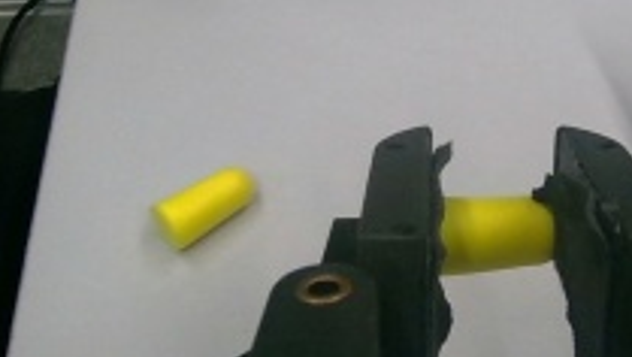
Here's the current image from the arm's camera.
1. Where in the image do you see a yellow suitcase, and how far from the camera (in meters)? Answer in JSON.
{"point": null, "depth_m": null}
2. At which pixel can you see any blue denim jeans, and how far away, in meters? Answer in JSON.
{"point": null, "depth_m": null}
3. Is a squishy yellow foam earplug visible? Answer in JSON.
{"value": true}
